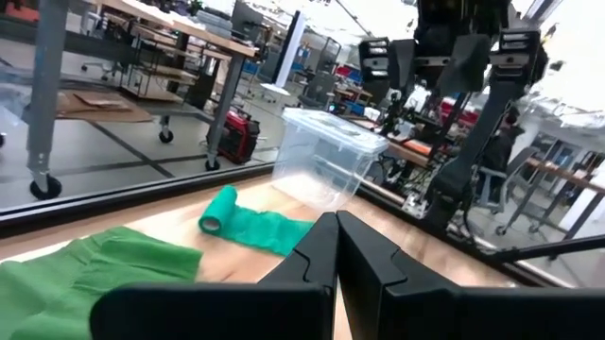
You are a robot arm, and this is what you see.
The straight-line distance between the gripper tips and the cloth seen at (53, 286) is 28.4 cm.
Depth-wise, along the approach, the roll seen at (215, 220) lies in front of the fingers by 28.0 cm.
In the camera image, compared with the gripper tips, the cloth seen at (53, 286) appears lower.
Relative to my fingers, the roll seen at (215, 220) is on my left.
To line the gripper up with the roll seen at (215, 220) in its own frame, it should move 13.5 cm left and 15.2 cm down.
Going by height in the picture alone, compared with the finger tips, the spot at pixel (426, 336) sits lower.
